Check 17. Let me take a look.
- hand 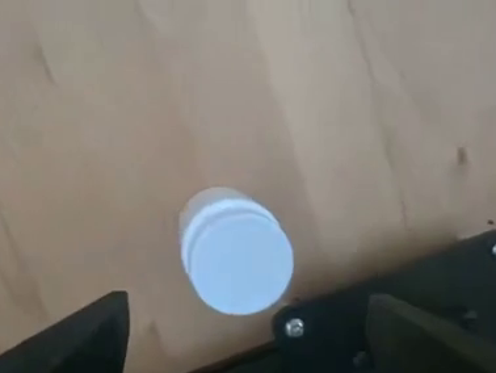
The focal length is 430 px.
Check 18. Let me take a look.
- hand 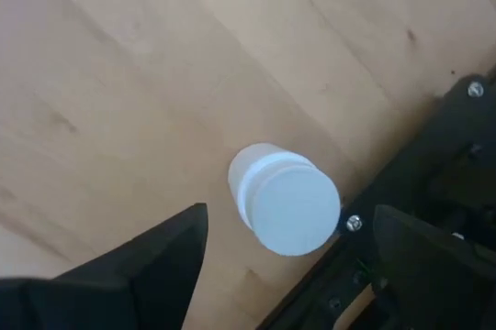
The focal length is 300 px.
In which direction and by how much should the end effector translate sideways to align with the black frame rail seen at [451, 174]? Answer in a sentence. I need to move sideways to line up with the black frame rail seen at [451, 174], and the move is 87 mm to the right.
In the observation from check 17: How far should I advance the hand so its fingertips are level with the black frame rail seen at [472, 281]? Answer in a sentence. Measured along the approach axis, the fingertips are short of the black frame rail seen at [472, 281] by 86 mm.
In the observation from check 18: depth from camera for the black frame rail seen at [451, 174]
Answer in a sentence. By my estimate, the black frame rail seen at [451, 174] is 158 mm from the camera.
